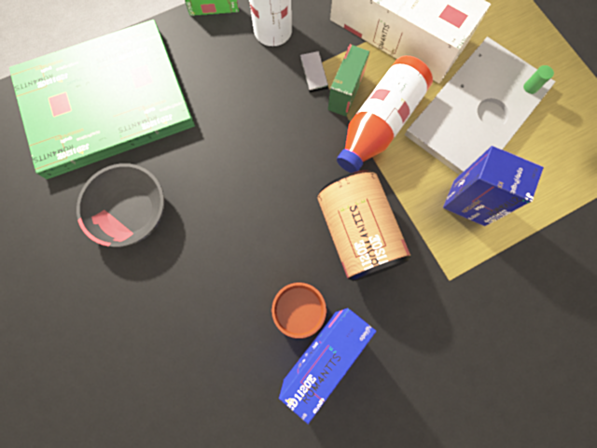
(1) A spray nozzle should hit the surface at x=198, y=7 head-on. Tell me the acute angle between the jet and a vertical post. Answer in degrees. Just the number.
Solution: 90
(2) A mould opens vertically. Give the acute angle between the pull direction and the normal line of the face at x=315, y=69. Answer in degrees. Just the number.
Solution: 0
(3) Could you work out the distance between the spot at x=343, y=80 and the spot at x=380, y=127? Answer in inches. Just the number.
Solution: 3.0
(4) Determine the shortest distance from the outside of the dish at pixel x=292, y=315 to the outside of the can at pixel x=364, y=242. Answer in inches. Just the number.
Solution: 1.4
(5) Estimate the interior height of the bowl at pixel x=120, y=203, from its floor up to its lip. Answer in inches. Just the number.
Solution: 1.1
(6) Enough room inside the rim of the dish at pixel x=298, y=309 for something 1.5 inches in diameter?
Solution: Yes
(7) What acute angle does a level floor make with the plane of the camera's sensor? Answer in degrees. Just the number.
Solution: 14
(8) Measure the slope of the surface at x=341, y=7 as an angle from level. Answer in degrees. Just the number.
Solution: 90
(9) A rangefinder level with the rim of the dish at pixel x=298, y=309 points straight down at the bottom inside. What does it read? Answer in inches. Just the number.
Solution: 0.7
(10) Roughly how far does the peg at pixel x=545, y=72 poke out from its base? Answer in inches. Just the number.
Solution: 1.3
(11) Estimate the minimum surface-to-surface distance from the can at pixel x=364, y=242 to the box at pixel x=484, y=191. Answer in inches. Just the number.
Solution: 3.0
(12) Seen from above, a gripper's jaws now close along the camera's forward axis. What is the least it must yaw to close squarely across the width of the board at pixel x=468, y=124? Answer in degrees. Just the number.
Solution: 50
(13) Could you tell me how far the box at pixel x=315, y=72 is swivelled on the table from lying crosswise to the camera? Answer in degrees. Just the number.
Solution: 77
